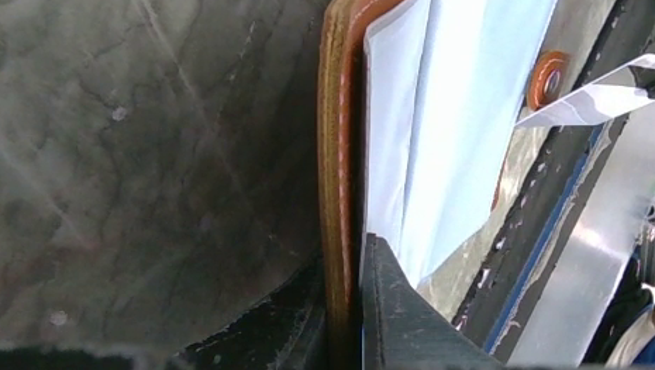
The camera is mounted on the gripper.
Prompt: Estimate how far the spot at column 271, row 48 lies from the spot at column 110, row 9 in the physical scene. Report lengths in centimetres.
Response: 3.5 cm.

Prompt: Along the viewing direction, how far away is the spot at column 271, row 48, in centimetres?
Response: 11.9 cm.

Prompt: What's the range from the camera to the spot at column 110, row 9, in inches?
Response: 3.6 in.

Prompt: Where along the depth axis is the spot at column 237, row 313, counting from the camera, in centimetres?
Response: 14.4 cm.

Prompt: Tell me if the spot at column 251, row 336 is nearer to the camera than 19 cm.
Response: Yes.

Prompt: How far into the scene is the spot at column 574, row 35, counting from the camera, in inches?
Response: 9.9 in.

